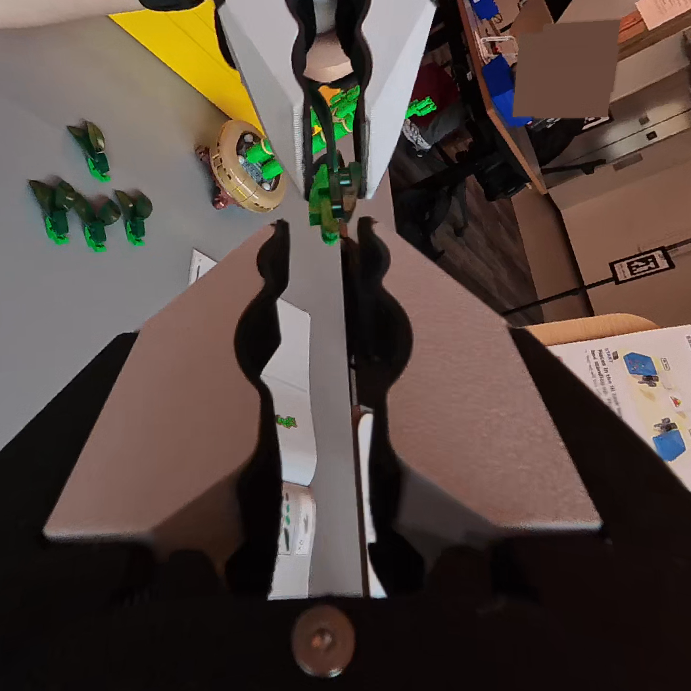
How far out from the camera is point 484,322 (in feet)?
0.320

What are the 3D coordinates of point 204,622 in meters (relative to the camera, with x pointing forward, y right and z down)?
(0.056, -0.014, 0.026)

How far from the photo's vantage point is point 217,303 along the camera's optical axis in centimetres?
10.1

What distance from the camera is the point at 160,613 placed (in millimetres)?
56

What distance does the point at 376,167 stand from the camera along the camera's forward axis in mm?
150

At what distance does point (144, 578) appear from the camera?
6.7 centimetres

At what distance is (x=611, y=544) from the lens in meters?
0.067

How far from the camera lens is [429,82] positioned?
3.347 metres

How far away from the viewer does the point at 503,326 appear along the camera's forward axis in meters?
0.097

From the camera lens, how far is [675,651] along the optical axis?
58 mm
